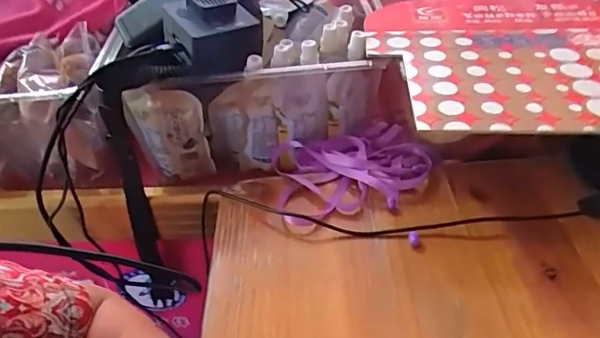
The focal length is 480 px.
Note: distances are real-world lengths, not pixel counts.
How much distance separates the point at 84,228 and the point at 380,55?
0.374 meters

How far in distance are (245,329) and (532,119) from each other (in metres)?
0.272

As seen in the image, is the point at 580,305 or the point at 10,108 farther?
the point at 10,108

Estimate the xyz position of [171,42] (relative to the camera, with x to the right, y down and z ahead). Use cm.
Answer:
(-13.1, -12.9, 49.0)

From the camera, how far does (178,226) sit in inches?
21.49

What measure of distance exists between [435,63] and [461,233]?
15.9cm

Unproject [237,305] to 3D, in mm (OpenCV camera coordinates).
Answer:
(-50, 111, 387)

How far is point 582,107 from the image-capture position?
0.383 meters

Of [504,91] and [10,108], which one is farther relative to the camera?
[10,108]

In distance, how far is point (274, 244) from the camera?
1.449 ft

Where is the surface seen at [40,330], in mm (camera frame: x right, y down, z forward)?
(-147, 92, 271)

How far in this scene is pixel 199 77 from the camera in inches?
18.14

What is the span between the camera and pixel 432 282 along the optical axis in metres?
0.385

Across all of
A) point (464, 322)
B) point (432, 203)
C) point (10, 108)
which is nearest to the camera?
point (464, 322)

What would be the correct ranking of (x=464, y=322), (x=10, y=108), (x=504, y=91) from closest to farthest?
(x=464, y=322) → (x=504, y=91) → (x=10, y=108)

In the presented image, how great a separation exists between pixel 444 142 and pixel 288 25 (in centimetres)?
23.7

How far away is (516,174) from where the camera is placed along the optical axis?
0.457 m

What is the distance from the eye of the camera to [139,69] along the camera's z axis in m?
0.453

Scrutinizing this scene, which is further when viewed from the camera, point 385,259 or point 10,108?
point 10,108

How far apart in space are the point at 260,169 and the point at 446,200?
0.712 ft

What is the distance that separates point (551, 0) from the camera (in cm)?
56.1

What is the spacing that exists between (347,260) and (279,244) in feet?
0.216

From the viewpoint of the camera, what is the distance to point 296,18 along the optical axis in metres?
0.605
